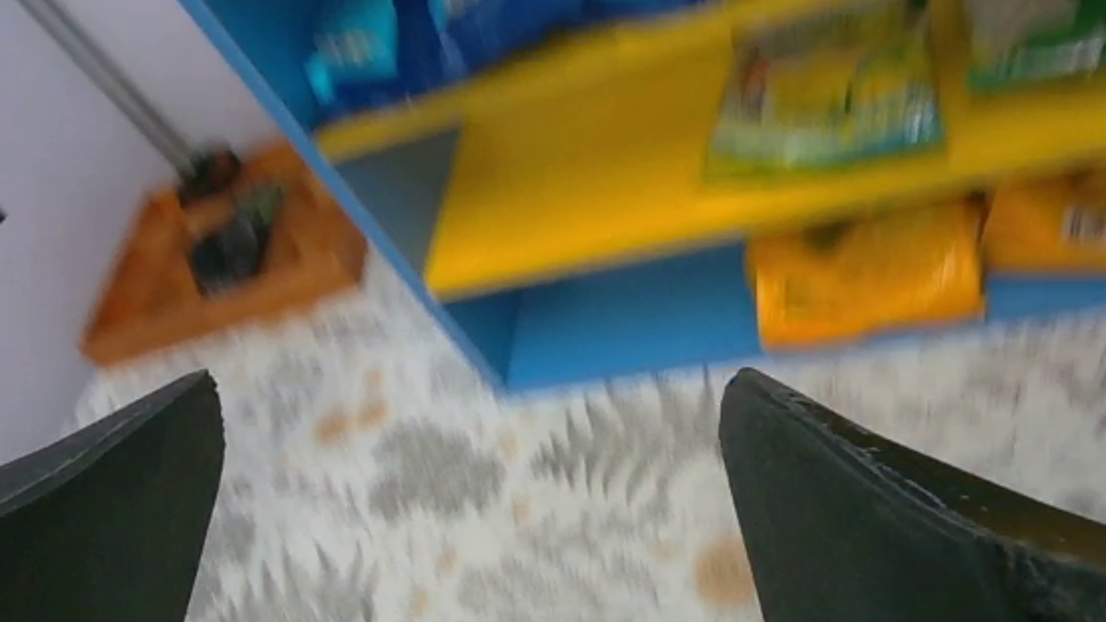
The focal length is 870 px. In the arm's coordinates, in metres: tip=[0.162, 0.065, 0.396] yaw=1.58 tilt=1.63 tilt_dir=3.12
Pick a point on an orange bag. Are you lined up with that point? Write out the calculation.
Orange bag: pixel (870, 275)
Going straight down, the gripper lands: below the picture
Error right in the picture ≈ 0.095 m
Error up in the picture ≈ 0.275 m
Picture right, in the arm's axes = (cos(yaw), sin(yaw)) = (cos(1.58), sin(1.58)) = (-0.009, 1.000)
Picture up, in the arm's axes = (-sin(yaw), cos(yaw)) = (-1.000, -0.009)
Move = error right × picture right + error up × picture up = 0.095 × (-0.009, 1.000) + 0.275 × (-1.000, -0.009) = (-0.276, 0.093) m
New position = tip + move = (0.162, 0.065) + (-0.276, 0.093) = (-0.114, 0.158) m
Distance to move = √((-0.276)² + 0.093²) = 0.291 m
Lined up (within 0.02 m)? 0.291 ≥ 0.02, so no
